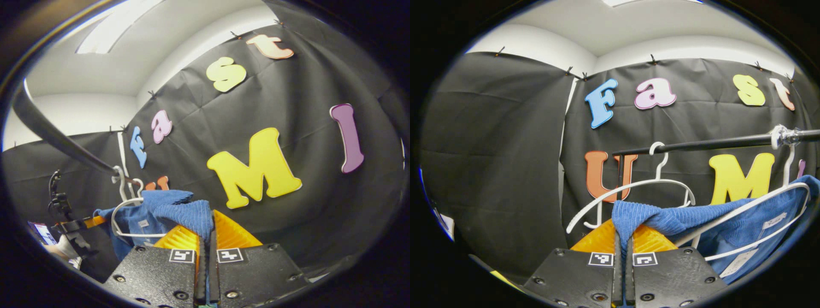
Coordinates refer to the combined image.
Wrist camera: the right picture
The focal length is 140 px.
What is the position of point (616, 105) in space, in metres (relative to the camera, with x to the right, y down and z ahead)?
(0.002, -0.283, 0.668)

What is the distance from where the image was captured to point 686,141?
49.0 centimetres

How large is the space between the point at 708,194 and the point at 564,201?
2.349 ft

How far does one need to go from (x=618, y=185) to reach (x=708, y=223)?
0.298 metres

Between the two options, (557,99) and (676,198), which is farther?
(557,99)

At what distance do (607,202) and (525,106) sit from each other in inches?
27.33

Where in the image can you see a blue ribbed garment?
(736,226)

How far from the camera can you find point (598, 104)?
71.4 cm

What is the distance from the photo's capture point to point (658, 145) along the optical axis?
0.843 ft

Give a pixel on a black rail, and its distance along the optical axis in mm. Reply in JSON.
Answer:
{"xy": [715, 144], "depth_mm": 154}

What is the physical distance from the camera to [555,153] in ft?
2.291

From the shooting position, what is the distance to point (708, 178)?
0.402 meters

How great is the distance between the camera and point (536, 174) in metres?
0.599

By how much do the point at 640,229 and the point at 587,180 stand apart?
0.594 m

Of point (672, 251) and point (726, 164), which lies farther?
point (726, 164)

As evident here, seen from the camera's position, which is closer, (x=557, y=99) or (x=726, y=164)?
(x=726, y=164)

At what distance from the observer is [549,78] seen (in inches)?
26.27

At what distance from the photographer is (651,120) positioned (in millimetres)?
577

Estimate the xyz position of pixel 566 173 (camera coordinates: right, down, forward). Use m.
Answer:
(-0.268, 0.123, 0.718)
